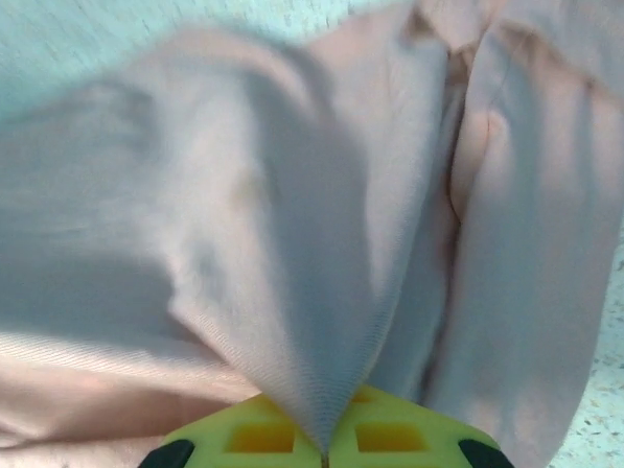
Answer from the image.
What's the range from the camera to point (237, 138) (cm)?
About 18.7 cm
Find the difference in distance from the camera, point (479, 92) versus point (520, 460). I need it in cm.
About 3.3 cm
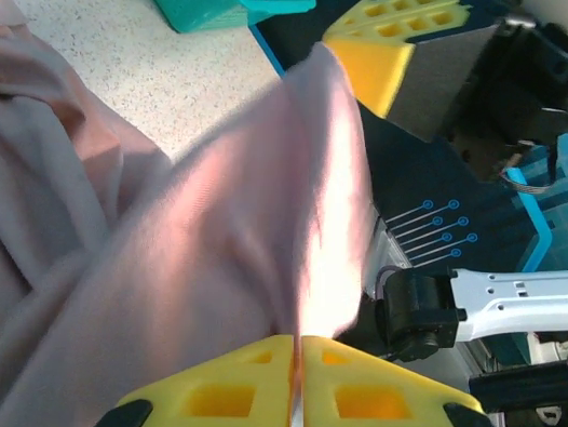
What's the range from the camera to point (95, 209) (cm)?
About 24.9 cm
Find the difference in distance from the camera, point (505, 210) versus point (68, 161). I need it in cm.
About 44.0 cm
